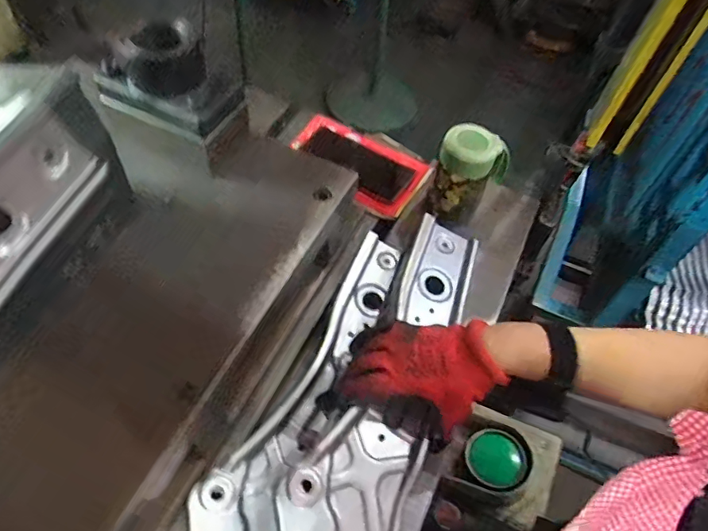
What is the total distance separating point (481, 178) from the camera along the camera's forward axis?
64.4cm

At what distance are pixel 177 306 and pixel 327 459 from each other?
0.20 m

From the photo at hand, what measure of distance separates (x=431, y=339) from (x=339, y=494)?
0.15 meters

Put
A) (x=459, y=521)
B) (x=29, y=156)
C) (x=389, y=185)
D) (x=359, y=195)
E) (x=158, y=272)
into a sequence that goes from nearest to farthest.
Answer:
(x=29, y=156), (x=158, y=272), (x=459, y=521), (x=359, y=195), (x=389, y=185)

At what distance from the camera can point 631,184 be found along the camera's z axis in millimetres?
1159

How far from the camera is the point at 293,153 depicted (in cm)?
56.3

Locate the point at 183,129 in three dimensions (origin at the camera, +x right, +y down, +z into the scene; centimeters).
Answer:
(-16.8, -13.4, 51.2)

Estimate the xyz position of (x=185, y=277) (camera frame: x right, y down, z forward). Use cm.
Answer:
(-16.4, 1.2, 50.6)

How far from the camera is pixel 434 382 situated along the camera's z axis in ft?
1.48

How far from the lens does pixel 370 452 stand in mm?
467

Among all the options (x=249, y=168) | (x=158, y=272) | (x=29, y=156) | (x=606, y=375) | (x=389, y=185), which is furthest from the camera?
(x=389, y=185)

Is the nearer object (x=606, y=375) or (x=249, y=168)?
(x=606, y=375)

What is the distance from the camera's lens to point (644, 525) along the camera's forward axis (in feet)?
0.84

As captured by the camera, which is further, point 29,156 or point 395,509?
point 395,509

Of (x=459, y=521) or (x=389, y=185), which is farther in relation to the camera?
(x=389, y=185)

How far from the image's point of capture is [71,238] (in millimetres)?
451

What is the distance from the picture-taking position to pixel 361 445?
46.6cm

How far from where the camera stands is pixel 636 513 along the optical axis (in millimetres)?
266

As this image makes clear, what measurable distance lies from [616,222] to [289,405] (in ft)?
3.18

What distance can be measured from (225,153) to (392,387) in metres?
0.29

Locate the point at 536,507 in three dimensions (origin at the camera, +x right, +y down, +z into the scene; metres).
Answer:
(0.224, 0.297, 0.634)

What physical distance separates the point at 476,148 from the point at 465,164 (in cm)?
2.4

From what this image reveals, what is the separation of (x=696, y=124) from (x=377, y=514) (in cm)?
98.7
